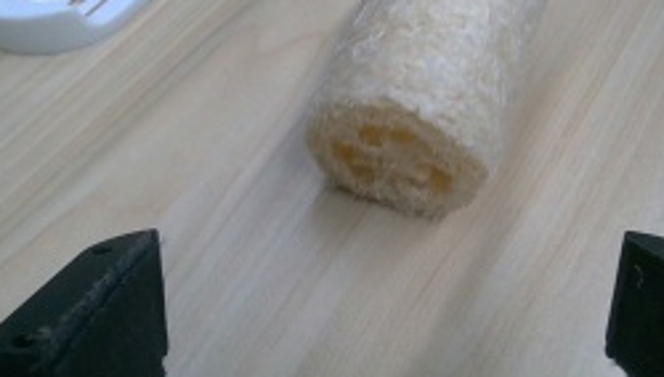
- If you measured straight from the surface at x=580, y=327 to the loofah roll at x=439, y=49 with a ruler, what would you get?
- I'd say 7.8 cm.
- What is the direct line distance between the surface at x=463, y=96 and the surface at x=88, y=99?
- The distance is about 11.9 cm.
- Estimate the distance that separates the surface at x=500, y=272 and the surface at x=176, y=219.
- Just about 8.9 cm.
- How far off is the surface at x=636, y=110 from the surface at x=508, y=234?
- I get 6.5 cm.
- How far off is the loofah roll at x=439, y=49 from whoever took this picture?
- Close to 13.0 cm.
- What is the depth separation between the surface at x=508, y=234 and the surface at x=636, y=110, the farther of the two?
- I'd say 2.4 cm.
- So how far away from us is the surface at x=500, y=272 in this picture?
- The camera is 15.1 cm from the surface at x=500, y=272.
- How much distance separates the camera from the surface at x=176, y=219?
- 15.9 cm from the camera.
